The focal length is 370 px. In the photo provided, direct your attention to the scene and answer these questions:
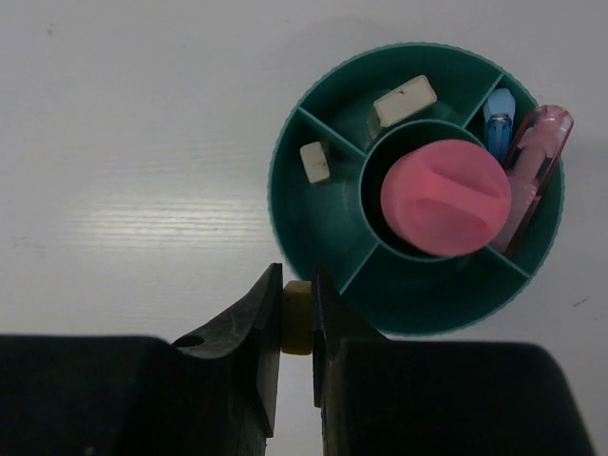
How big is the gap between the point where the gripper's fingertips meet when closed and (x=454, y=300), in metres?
0.114

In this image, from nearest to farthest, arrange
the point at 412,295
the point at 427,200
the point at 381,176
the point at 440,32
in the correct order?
1. the point at 427,200
2. the point at 381,176
3. the point at 412,295
4. the point at 440,32

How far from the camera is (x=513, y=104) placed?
181 millimetres

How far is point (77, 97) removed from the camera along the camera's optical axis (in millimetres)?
282

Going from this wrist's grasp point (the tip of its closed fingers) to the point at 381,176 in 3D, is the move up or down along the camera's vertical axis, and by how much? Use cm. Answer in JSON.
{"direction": "up", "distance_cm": 4.1}

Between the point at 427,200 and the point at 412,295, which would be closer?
the point at 427,200

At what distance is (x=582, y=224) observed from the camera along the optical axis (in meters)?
0.277

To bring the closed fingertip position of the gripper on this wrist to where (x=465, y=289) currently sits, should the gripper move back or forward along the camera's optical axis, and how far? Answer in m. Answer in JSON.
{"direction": "forward", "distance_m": 0.072}

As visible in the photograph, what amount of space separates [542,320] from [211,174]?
0.276m

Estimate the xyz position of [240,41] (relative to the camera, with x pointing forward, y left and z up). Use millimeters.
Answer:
(277, 54, 137)

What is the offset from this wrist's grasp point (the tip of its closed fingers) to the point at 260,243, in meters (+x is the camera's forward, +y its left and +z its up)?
(0.135, 0.033, 0.005)

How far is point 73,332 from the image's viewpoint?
29.1cm

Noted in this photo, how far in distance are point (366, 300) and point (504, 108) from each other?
0.427 feet

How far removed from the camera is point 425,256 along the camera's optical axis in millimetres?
164

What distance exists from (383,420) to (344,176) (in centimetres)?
23.0

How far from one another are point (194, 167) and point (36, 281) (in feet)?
0.509

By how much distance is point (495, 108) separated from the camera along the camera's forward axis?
0.596 feet

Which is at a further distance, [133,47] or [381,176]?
[133,47]

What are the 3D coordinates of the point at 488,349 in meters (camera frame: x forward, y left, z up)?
(0.034, -0.016, -0.011)

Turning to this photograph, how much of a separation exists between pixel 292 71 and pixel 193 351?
25.1cm

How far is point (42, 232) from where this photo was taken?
0.944ft

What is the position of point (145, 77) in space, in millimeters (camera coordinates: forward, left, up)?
(280, 126, 112)

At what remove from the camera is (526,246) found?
198 millimetres

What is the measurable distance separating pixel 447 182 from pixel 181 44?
245mm

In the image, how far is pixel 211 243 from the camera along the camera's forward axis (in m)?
0.285

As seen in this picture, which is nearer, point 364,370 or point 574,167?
point 364,370

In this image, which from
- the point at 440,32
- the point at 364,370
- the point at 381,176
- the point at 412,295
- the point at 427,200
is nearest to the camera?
the point at 364,370
